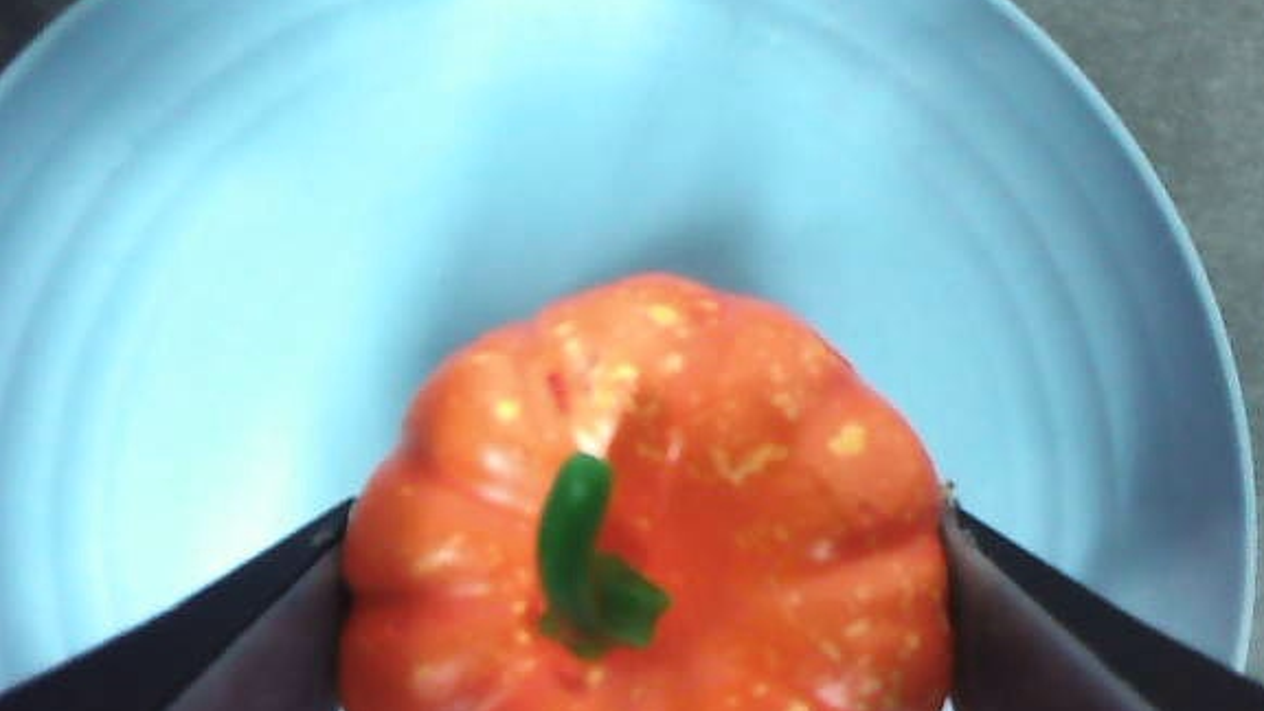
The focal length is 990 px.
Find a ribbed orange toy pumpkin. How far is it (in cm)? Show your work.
Pixel: (652, 558)
Endpoints: (345, 569), (944, 569)
Size in pixels = 944 − 345 = 599 px
Real size ≈ 6.8 cm
Distance from the camera = focal length × real size ÷ size in pixels = 990 × 6.8 ÷ 599 = 11.2 cm
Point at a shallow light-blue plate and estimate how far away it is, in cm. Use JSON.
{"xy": [192, 207], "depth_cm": 15.5}
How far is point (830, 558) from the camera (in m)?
0.10
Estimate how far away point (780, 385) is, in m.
0.11
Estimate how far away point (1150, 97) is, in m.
0.18
